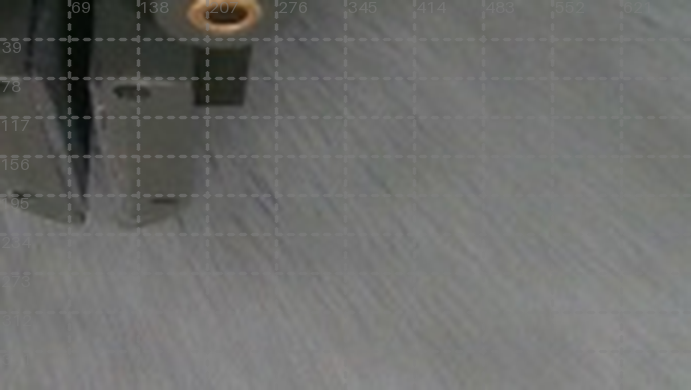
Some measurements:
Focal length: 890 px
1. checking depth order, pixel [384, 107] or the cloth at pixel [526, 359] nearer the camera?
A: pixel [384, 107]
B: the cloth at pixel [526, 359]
A
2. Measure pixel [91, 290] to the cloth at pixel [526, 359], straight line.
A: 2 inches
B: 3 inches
B
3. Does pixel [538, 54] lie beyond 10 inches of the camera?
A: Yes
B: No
B
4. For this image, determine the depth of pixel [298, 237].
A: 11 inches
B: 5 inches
B
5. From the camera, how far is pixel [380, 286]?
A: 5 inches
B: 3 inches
A
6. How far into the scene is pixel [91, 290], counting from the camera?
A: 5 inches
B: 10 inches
A
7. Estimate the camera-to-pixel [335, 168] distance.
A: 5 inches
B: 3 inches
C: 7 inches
A
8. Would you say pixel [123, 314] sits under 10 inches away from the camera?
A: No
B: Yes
B
